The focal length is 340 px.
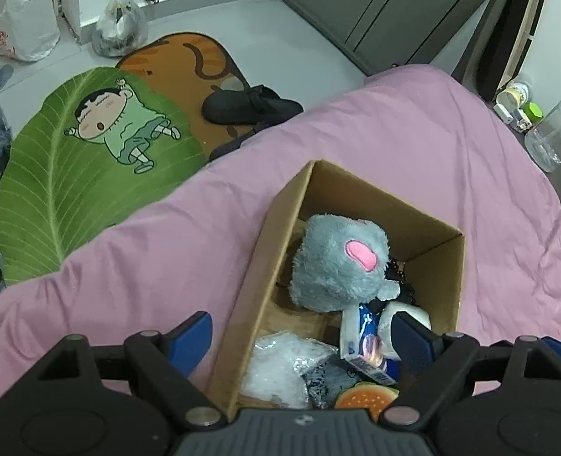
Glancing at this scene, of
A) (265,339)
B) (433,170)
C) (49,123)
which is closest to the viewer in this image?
(265,339)

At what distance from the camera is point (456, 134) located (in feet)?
1.52

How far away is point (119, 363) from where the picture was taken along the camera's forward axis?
0.282 feet

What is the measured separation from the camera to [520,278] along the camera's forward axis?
40.4cm

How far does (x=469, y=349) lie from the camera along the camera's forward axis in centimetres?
8.3

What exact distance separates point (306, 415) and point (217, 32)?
1.30 m

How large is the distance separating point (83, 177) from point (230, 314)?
2.177ft

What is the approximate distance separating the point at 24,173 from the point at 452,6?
135.5 cm

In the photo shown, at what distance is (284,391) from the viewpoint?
23.9 centimetres

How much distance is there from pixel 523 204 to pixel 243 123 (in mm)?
730

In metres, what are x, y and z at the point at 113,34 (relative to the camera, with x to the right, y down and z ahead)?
(-0.509, -0.579, 0.812)

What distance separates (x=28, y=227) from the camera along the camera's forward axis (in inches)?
24.94

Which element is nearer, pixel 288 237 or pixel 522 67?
pixel 288 237

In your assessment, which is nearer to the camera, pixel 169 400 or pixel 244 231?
pixel 169 400

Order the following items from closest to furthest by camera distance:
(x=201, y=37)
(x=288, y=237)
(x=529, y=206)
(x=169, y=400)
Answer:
1. (x=169, y=400)
2. (x=288, y=237)
3. (x=529, y=206)
4. (x=201, y=37)

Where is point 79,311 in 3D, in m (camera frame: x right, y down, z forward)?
(-0.164, 0.065, 0.234)

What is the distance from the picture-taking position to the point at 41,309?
22.9 centimetres

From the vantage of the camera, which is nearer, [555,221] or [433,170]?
[433,170]

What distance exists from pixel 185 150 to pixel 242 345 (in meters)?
0.74

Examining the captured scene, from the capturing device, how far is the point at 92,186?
2.396 feet

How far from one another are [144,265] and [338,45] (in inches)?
51.88

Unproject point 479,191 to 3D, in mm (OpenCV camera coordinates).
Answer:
(291, -56, 438)

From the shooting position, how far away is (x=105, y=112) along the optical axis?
81.6 centimetres
